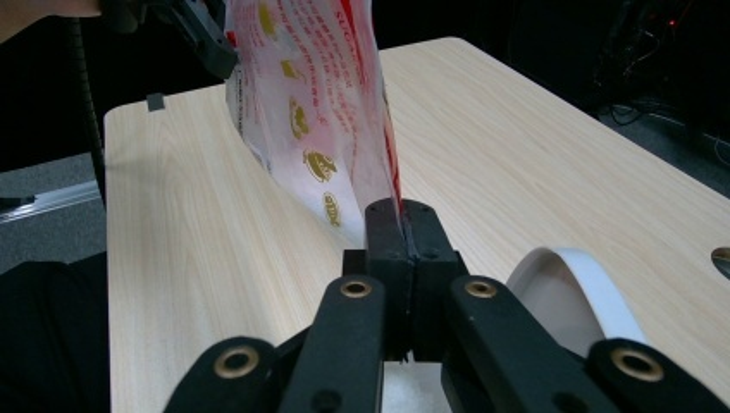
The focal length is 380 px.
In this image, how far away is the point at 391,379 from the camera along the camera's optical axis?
26.7 cm

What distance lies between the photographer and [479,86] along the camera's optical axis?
564 mm

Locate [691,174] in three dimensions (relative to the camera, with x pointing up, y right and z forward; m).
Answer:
(0.115, 1.207, 1.372)

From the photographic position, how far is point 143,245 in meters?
0.351

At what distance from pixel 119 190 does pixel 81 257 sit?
87.4cm

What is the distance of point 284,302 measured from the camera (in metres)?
0.311

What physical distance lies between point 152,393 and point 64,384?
0.151 m

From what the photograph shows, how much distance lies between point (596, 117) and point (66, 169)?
2.062 meters

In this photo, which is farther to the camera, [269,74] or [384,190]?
[269,74]

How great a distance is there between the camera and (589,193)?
0.404 m

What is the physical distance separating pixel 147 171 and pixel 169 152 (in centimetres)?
3.8

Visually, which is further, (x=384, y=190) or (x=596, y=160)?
(x=596, y=160)

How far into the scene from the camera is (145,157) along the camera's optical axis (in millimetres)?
443

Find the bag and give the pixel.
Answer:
[319, 104]

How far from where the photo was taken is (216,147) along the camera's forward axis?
45.6cm

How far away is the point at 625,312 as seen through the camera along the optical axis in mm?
109

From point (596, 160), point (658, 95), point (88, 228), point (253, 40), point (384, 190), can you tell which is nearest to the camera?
point (384, 190)

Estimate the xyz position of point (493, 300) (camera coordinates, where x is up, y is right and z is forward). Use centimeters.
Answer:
(-1.7, 2.4, 6.9)
